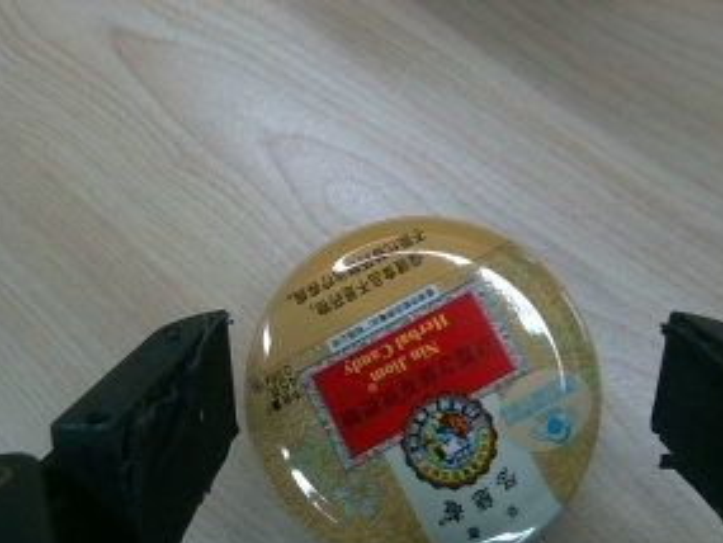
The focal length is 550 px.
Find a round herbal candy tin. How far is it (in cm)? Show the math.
Position in the image: (424, 386)
Endpoints: (267, 473), (578, 318)
Size in pixels = √((578 - 267)² + (473 - 318)²) = 347 px
Physical size ≈ 7.0 cm
Distance = focal length · physical size / size in pixels = 550 · 7.0 / 347 = 11.1 cm
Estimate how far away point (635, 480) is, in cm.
12.9
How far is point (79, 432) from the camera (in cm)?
6.1
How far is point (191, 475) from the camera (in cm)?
7.8
